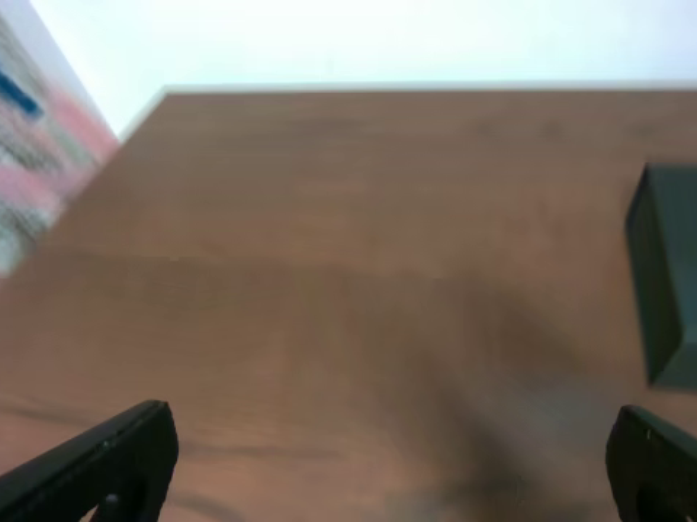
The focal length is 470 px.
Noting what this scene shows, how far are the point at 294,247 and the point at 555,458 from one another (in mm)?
324

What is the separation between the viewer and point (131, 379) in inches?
17.59

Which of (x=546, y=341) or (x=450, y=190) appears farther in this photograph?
(x=450, y=190)

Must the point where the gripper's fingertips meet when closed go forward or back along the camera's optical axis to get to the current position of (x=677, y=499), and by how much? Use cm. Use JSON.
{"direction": "back", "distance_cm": 2.4}

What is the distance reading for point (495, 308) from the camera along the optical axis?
422mm

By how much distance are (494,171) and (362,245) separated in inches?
7.23

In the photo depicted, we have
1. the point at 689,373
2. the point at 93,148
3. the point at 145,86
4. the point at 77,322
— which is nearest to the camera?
the point at 689,373

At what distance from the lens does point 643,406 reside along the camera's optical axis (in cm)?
34.0

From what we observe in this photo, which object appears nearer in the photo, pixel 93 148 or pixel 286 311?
pixel 286 311

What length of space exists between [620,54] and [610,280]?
0.386m

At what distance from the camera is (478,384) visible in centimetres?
37.8

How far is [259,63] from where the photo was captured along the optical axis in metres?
0.795

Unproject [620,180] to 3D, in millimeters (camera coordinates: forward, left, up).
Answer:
(496, -301, 89)

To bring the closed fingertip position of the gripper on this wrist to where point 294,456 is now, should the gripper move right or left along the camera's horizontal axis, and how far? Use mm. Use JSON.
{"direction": "left", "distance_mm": 49}

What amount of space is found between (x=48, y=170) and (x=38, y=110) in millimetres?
104

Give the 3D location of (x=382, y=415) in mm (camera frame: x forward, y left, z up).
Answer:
(378, -28, -124)

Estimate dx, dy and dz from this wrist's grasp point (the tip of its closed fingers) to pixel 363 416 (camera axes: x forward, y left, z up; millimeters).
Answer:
(285, -6, -92)

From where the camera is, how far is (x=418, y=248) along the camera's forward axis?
485 millimetres

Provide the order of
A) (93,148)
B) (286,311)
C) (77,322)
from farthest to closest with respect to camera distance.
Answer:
1. (93,148)
2. (77,322)
3. (286,311)

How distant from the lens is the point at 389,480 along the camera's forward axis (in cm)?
34.4

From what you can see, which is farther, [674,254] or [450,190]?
[450,190]

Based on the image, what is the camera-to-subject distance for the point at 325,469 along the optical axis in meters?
0.360

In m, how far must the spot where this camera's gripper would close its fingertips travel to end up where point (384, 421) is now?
0.296

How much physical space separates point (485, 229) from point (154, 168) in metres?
0.457

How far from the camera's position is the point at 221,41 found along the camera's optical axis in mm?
786

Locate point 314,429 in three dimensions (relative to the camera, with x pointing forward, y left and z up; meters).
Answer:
(0.381, 0.027, -0.136)

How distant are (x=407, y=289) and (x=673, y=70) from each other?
508 mm
